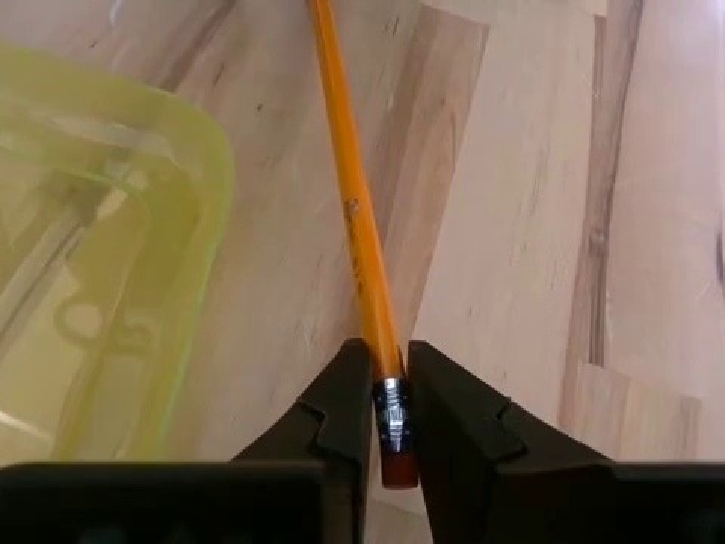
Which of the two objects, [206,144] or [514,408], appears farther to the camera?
[206,144]

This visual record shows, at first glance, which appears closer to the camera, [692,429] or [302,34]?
[692,429]

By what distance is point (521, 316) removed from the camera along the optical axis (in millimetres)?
142

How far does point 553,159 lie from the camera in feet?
0.559

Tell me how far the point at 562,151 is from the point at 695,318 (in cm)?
6.7

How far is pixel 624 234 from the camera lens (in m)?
0.161

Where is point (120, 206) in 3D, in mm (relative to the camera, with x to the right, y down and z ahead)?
(-67, -18, 134)

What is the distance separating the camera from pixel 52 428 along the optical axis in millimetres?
108

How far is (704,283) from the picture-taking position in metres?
0.159

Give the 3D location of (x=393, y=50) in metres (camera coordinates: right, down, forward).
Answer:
(0.011, -0.080, 0.180)

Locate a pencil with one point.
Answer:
(354, 198)

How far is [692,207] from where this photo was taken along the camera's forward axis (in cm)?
17.2

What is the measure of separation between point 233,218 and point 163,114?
0.141 feet

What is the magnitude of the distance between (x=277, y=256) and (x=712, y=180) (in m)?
0.157

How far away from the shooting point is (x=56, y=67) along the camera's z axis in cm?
15.0

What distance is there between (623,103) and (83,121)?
188mm

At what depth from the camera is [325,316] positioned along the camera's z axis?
0.431ft

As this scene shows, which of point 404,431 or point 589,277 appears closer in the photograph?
point 404,431
